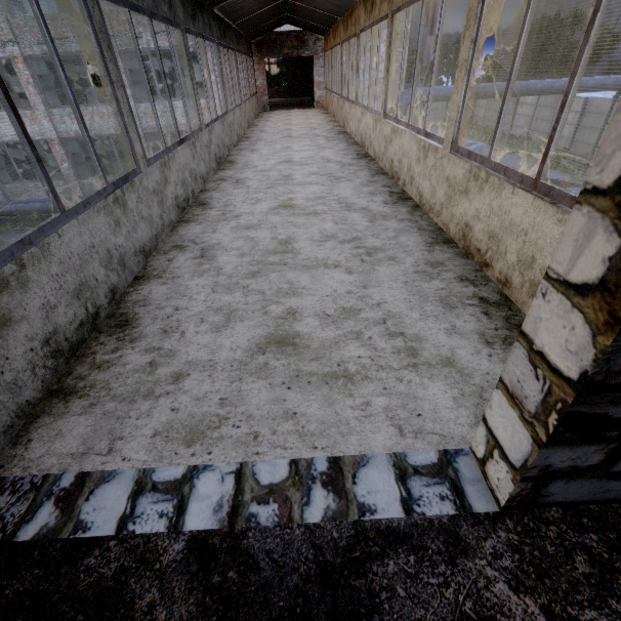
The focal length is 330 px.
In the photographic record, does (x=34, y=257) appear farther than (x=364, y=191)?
No

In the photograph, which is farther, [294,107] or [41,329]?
[294,107]

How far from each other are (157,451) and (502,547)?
5.47ft

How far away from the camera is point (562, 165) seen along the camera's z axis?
2211 cm

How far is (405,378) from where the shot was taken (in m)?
2.10

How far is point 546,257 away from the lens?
91.7 inches

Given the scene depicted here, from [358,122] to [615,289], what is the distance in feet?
30.2

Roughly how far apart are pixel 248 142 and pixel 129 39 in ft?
38.2

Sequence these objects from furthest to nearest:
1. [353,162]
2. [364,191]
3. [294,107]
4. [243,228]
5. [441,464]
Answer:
[294,107], [353,162], [364,191], [243,228], [441,464]

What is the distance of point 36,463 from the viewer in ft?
5.64

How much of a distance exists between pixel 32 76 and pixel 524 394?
2347 centimetres

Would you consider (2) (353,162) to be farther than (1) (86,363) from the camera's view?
Yes

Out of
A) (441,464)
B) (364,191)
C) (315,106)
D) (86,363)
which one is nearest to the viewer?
(441,464)

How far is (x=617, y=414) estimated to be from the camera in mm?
1071

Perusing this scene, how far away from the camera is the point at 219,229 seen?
4275mm

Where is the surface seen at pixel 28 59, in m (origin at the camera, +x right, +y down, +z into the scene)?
(-13.56, -12.03, 15.44)

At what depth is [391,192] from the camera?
521 cm

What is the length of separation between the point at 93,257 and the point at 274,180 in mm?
4075

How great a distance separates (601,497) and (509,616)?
0.65 m

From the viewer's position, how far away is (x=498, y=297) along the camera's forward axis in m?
2.78

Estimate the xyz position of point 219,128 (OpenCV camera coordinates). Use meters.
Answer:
(-2.13, -4.26, 7.63)

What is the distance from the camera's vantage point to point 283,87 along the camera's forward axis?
82.3 feet

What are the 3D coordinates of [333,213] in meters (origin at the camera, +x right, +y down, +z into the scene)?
(0.32, -1.34, 4.55)
